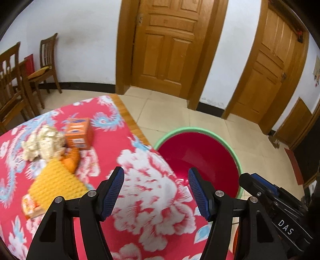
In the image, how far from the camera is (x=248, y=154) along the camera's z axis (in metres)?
1.065

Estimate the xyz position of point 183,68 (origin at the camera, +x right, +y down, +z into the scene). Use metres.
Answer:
(0.312, -0.809, 1.265)

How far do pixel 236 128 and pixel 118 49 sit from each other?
1640 millimetres

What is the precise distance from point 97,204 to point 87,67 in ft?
5.375

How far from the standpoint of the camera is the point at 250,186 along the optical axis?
10.8 cm

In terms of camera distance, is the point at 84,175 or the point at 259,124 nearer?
the point at 84,175

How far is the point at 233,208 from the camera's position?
57 mm

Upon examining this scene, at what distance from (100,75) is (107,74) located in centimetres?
9.9

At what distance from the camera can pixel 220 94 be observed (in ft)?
3.929

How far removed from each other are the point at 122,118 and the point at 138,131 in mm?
54

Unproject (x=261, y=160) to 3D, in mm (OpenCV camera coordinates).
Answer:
(1195, 269, 1034)

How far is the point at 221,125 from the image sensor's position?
1.305m

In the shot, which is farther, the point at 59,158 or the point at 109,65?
the point at 109,65

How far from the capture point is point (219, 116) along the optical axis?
54.61 inches

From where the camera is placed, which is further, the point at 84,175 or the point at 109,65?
the point at 109,65

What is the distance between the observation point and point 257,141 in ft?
4.094

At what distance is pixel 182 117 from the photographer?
126.6 cm
